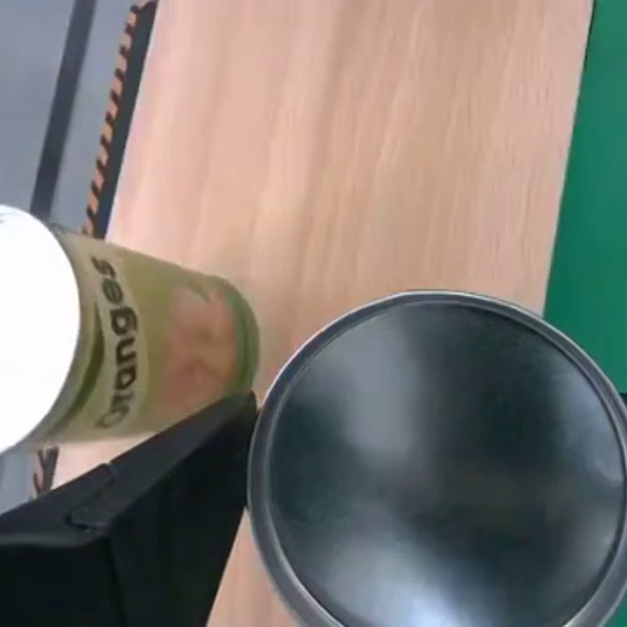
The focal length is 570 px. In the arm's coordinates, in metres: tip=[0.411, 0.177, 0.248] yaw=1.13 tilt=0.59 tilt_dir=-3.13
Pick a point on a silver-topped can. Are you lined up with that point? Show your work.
Silver-topped can: pixel (446, 457)
Where the gripper would land: (435, 417)
Error right in the picture: about 0.004 m
Error up in the picture: about -0.007 m
Picture right, in the arm's axes = (cos(yaw), sin(yaw)) = (cos(1.13), sin(1.13)) = (0.427, 0.904)
Picture up, in the arm's axes = (-sin(yaw), cos(yaw)) = (-0.904, 0.427)
Move = error right * picture right + error up * picture up = 0.004 * (0.427, 0.904) + (-0.007) * (-0.904, 0.427) = (0.008, 0.001) m
New position = tip + move = (0.411, 0.177) + (0.008, 0.001) = (0.419, 0.178) m
Distance to move = sqrt(0.008^2 + 0.001^2) = 0.008 m
Lined up (within 0.02 m)? 0.008 < 0.02, so yes
